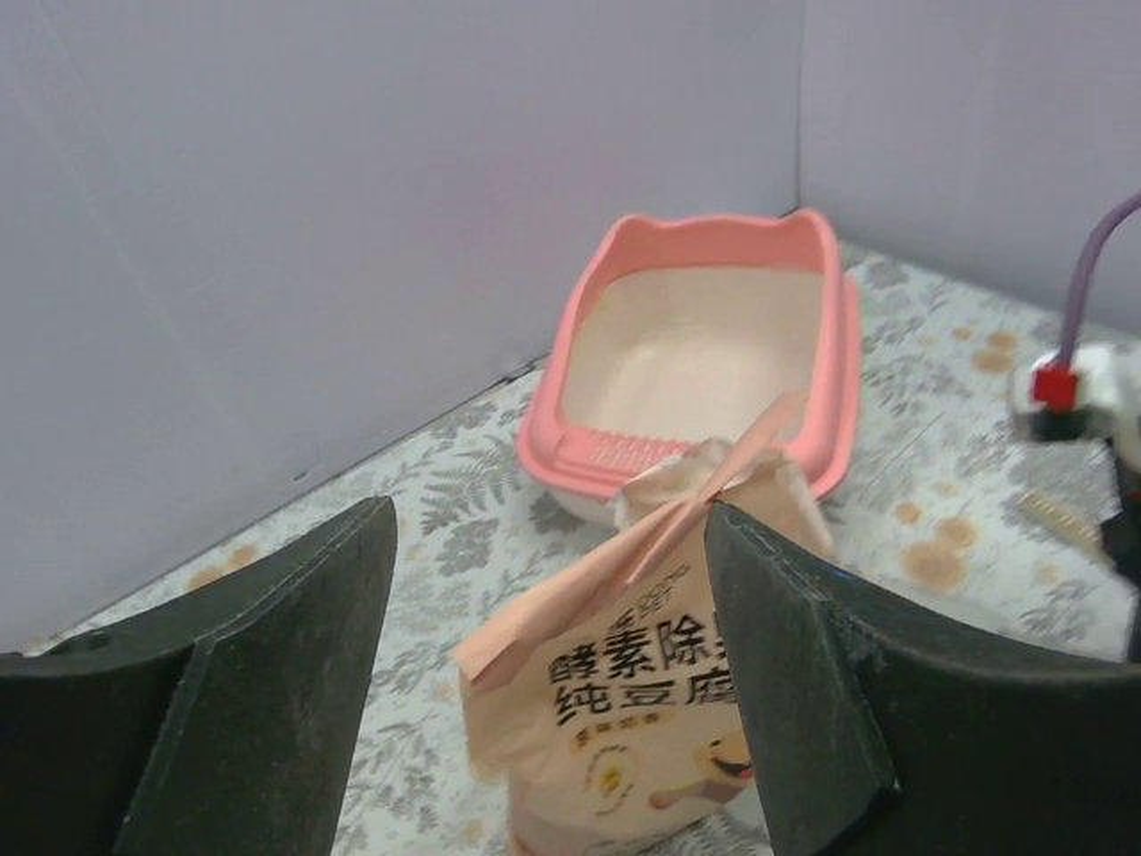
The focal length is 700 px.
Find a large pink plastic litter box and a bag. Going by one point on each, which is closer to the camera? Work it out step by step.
Large pink plastic litter box: at (696, 320), depth ≈ 81.8 cm
Bag: at (599, 699), depth ≈ 33.0 cm
Depths: 33.0 < 81.8
Closer: bag
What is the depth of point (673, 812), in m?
0.382
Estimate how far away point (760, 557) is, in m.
0.113
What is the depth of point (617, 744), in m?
0.347
